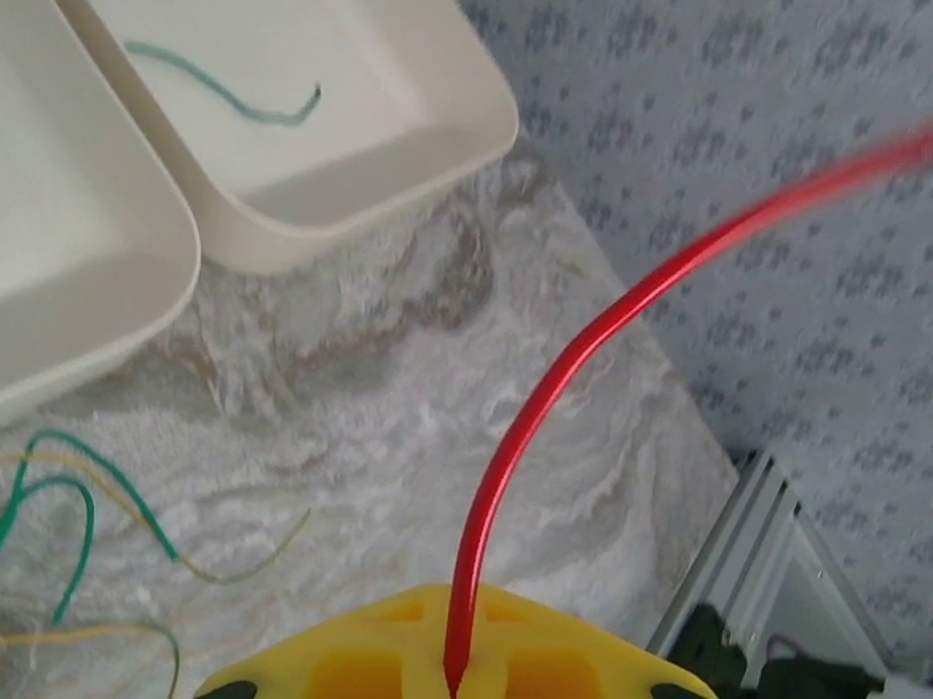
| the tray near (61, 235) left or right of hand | left |
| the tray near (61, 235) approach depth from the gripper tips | 25 centimeters |
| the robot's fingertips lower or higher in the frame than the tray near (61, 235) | lower |
